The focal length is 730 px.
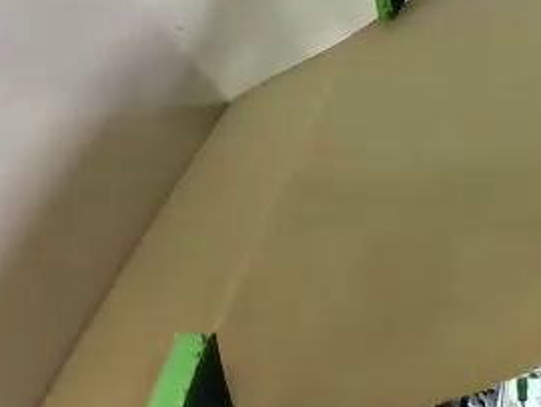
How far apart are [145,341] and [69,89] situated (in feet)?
0.425

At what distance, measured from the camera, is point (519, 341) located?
11.6 centimetres

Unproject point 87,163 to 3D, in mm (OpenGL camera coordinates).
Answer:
(-78, 16, -302)

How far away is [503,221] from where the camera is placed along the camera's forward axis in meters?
0.140

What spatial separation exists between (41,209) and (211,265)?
0.083m

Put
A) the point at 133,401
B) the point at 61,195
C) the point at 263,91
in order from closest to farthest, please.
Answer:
the point at 133,401, the point at 61,195, the point at 263,91

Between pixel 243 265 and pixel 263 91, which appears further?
pixel 263 91

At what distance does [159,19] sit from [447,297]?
0.269 metres

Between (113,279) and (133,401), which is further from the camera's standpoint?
(113,279)

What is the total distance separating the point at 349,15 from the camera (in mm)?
539

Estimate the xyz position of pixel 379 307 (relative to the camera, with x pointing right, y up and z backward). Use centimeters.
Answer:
(2.3, -2.2, -15.3)

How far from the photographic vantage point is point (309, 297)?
0.177m

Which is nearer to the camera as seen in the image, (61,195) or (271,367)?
(271,367)

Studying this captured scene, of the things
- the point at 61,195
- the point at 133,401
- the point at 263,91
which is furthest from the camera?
the point at 263,91

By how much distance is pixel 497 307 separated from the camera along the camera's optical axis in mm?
126

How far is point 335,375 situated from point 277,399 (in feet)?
0.054

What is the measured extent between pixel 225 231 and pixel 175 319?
0.130ft

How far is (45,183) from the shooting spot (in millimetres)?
280

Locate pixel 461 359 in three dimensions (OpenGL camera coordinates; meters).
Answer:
(0.033, -0.028, -0.124)

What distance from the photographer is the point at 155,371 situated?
0.205m

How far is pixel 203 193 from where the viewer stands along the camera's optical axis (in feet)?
0.982

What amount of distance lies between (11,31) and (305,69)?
135mm

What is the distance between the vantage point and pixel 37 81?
0.291m
